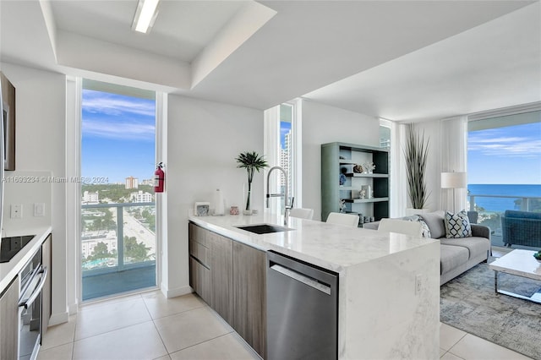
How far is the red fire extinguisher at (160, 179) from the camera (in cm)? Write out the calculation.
Edge pixels: (159, 162), (159, 193)
Physical size ~ 34.5 cm
Size in pixels = 193 - 162 = 31 px
Focal length ~ 270 px
Distance = focal length * physical size / size in pixels = 270 * 34.5 / 31 = 300.5 cm
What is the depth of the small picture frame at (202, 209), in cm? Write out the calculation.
Edge pixels: (194, 208), (209, 208)
Physical size ~ 18.7 cm
Size in pixels = 209 - 194 = 15 px
Distance = focal length * physical size / size in pixels = 270 * 18.7 / 15 = 336.6 cm
